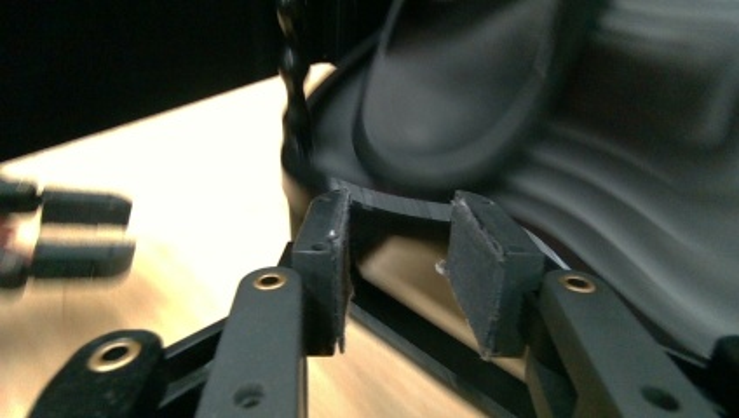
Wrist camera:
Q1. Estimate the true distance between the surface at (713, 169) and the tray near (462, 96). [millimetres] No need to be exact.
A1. 105

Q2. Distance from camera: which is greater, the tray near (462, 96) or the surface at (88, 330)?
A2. surface at (88, 330)

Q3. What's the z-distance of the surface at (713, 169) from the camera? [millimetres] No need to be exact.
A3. 151

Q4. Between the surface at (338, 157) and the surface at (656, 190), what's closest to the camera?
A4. surface at (656, 190)

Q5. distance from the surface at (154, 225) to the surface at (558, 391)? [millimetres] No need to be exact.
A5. 315

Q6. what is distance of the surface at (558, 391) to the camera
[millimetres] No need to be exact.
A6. 66

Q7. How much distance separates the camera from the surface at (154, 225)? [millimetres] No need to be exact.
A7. 303

